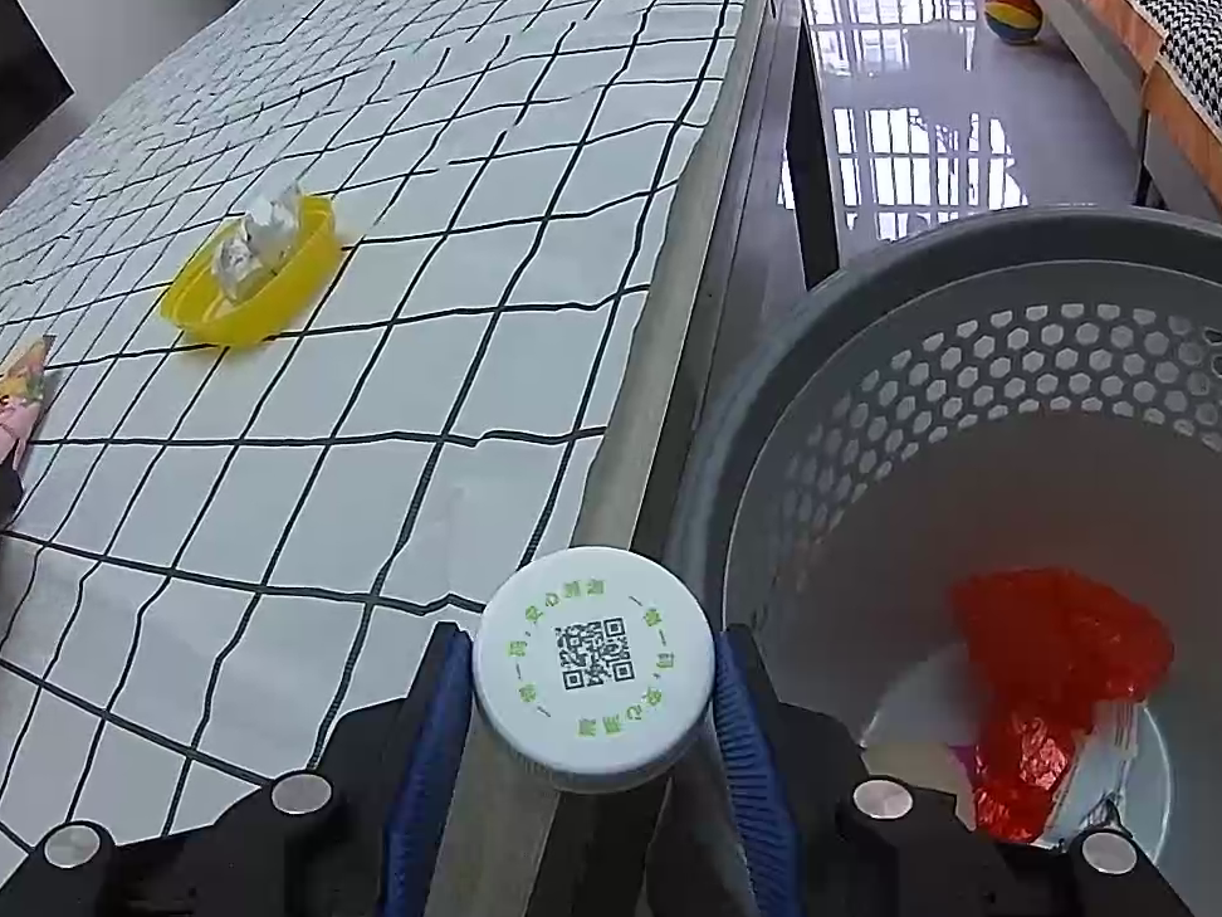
**Tell me the width of the white round bottle cap in the real world.
[A] 7 cm
[B] 4 cm
[C] 2 cm
[D] 1 cm**
[B] 4 cm

**Please give distance of the crumpled red plastic bag seen at column 1051, row 672 from the white round bottle cap seen at column 592, row 686.
[A] 201 cm
[B] 103 cm
[C] 53 cm
[D] 27 cm**
[D] 27 cm

**Which of the white round bottle cap and the crumpled red plastic bag is at the greater distance from the camera?
[A] the white round bottle cap
[B] the crumpled red plastic bag**
[B] the crumpled red plastic bag

